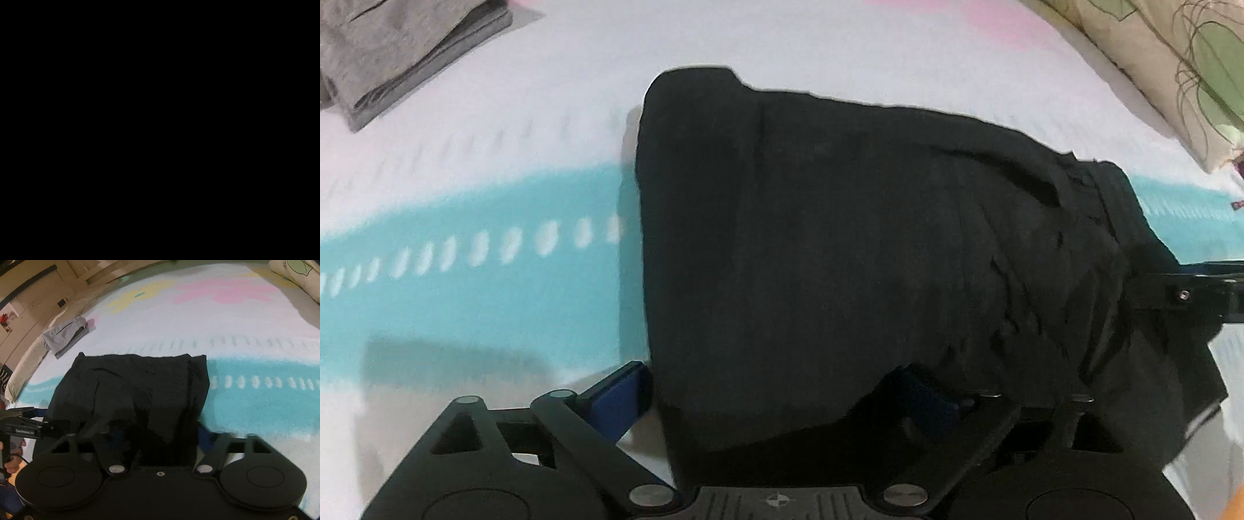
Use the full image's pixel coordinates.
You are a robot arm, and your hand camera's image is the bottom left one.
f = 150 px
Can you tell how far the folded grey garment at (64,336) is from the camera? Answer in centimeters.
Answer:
~47.1 centimeters.
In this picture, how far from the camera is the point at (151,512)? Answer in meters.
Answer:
~0.035 meters.
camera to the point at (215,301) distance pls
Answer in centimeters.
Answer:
~28.5 centimeters.
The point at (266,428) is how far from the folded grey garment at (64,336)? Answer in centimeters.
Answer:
~66.7 centimeters.
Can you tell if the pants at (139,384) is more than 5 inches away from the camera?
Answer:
Yes.
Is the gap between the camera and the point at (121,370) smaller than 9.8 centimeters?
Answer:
No.
